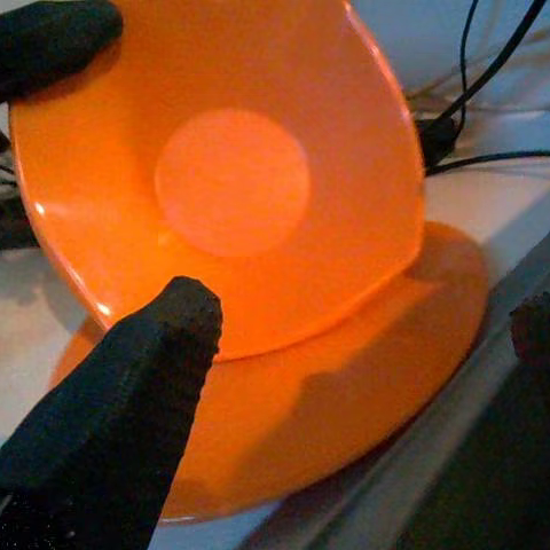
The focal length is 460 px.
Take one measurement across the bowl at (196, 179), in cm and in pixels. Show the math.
Real size ≈ 18.5 cm
Edges: (20, 179), (421, 179)
Size in the image = 421 - 20 = 401 px
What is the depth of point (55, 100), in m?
0.212
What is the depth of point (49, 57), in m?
0.199
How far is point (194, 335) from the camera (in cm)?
8.2
